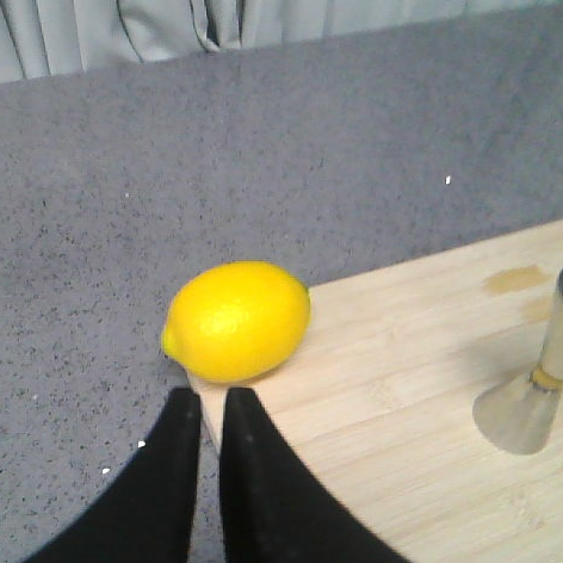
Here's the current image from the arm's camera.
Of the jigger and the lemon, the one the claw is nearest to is the lemon.
